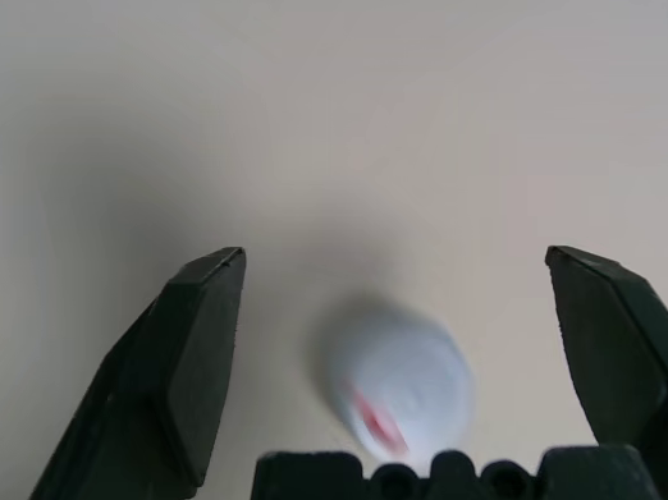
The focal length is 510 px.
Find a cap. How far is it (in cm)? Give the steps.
Position in the image: (405, 385)
Edge pixels: (340, 419), (454, 343)
Span in pixels = √((454 − 340)² + (419 − 343)²) = 137 px
Actual span ≈ 5.6 cm
Depth = focal length × actual span ÷ span in pixels = 510 × 5.6 ÷ 137 = 20.8 cm
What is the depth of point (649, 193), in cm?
26.4
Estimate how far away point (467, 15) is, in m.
0.297
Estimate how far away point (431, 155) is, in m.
0.250
